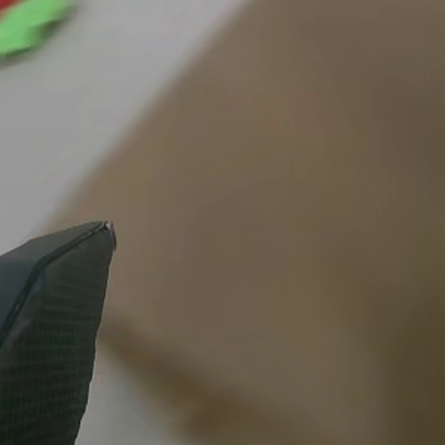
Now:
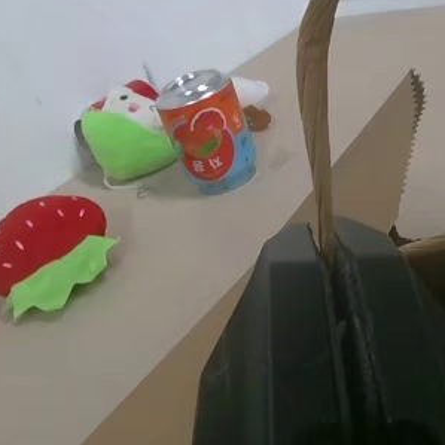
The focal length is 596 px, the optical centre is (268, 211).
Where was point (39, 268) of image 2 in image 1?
[6, 13]
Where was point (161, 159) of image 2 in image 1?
out of view
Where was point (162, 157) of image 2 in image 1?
out of view
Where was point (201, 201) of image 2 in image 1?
out of view
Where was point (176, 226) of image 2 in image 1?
out of view
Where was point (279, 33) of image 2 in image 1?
out of view
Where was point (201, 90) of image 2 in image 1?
out of view
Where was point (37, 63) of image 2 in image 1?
out of view
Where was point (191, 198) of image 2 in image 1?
out of view
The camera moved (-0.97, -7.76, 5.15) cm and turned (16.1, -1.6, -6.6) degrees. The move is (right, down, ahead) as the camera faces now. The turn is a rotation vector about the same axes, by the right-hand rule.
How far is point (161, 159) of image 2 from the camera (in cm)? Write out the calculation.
Same point in image 1: out of view, so can't triangulate
Estimated depth: about 52.4 cm
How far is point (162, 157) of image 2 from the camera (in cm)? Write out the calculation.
Same point in image 1: out of view, so can't triangulate
Estimated depth: about 52.3 cm
